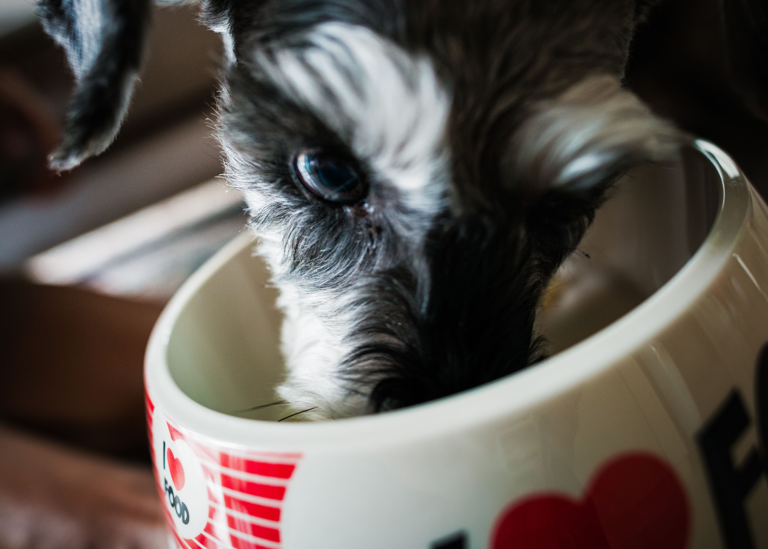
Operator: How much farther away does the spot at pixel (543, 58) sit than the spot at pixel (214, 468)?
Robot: approx. 40 millimetres
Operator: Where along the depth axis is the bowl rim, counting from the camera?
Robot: approx. 192 millimetres
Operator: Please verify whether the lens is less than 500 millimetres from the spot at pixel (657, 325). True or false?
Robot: true
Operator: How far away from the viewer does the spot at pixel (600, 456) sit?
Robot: approx. 192 millimetres
